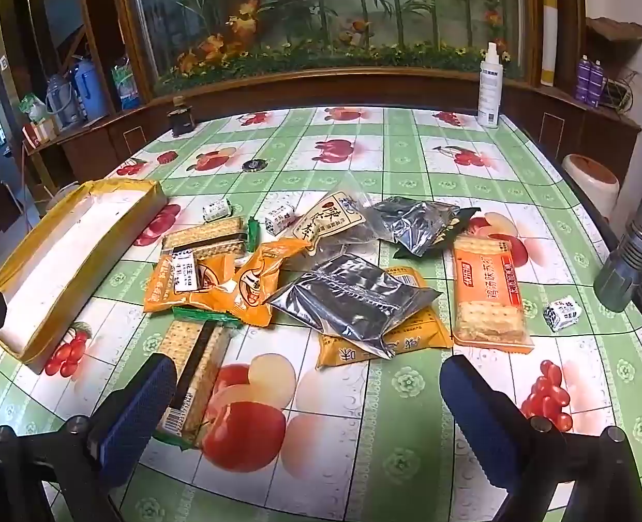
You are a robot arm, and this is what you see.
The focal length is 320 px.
Prompt: What's the depth of the spot at (283, 368) in this frame?
Response: I'd estimate 8.4 in.

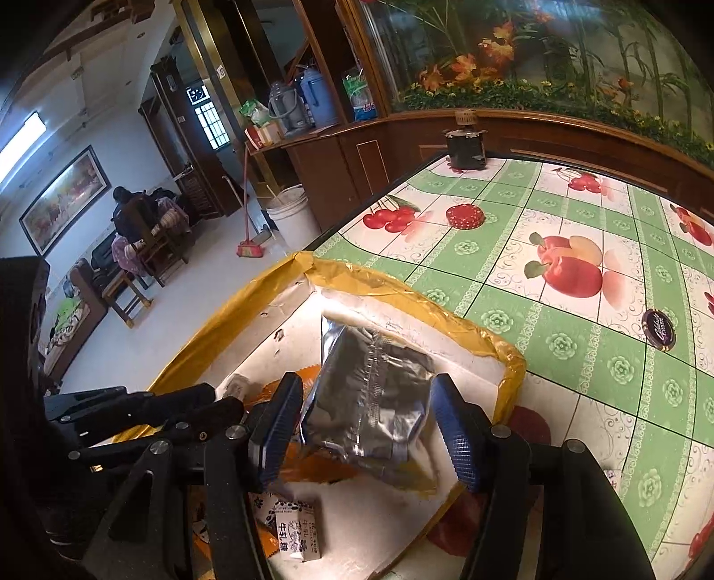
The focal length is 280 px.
Prompt: What's the depth of the spot at (545, 355) in this frame?
Response: I'd estimate 5.6 in.

